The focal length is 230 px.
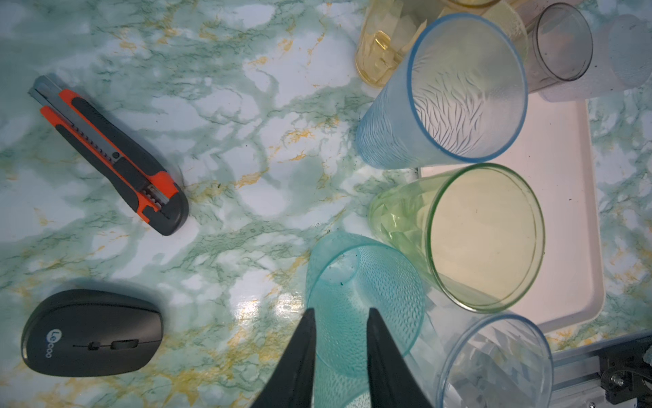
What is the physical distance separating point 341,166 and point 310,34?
0.466 ft

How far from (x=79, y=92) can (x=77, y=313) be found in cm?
18.0

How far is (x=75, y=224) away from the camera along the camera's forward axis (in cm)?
20.7

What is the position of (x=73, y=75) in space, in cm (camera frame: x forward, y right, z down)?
(20.8, -24.4, -9.6)

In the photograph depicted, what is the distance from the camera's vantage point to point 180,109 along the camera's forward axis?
227 mm

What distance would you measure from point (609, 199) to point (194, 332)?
58.2cm

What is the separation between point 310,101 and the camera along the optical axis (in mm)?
254

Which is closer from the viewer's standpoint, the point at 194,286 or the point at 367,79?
the point at 194,286

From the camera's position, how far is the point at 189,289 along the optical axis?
0.741ft

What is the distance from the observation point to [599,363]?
336 mm

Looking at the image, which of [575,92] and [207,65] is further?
[575,92]

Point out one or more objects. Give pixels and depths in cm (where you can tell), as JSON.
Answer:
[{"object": "table", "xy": [229, 141], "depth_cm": 23.6}, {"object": "tray", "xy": [564, 211], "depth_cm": 32.5}, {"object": "teal glass", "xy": [363, 293]}, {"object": "green glass", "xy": [486, 240]}]

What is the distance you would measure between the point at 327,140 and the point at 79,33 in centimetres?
24.5

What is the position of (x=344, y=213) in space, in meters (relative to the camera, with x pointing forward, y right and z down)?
(0.261, 0.005, 0.026)

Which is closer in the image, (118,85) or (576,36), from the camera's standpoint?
(118,85)

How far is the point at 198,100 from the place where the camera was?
23.0 cm

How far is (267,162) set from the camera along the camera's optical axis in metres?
0.24

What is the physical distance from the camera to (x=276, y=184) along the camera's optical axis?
0.24 m
